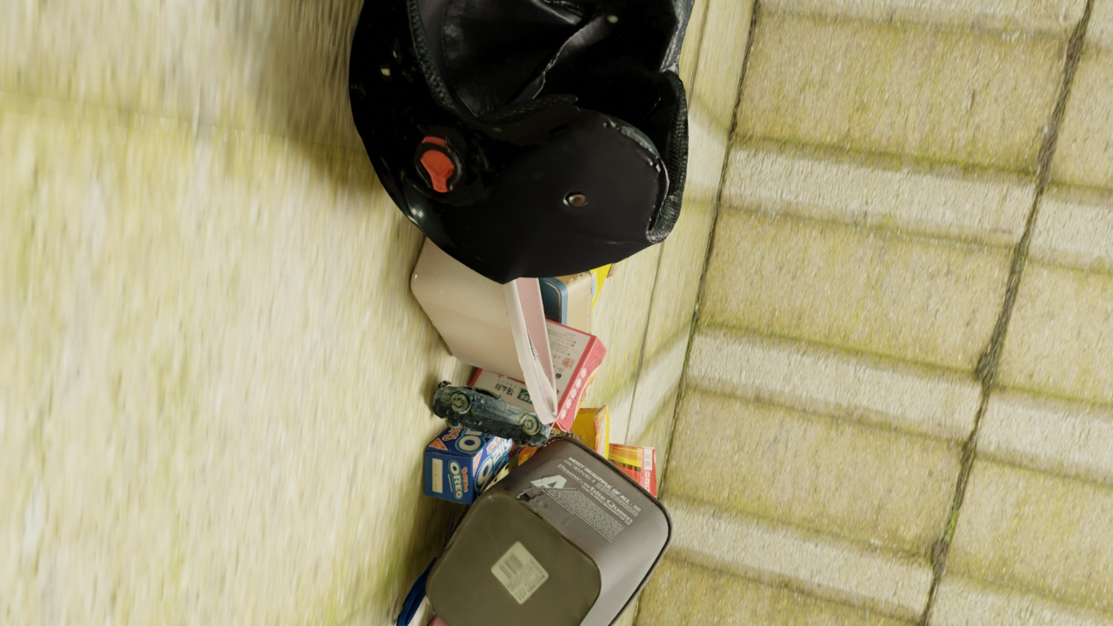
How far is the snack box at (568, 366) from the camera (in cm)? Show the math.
Edges: (475, 370), (574, 421)
True size ≈ 12.1 cm
Apparent size = √((574 − 475)² + (421 − 370)²) = 111 px
Focal length ≈ 800 px
Depth = focal length × true size / apparent size = 800 × 12.1 / 111 = 87.2 cm
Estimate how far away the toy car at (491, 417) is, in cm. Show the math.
Edges: (431, 398), (551, 431)
True size ≈ 12.2 cm
Apparent size = √((551 − 431)² + (431 − 398)²) = 124 px
Depth = focal length × true size / apparent size = 800 × 12.2 / 124 = 78.7 cm
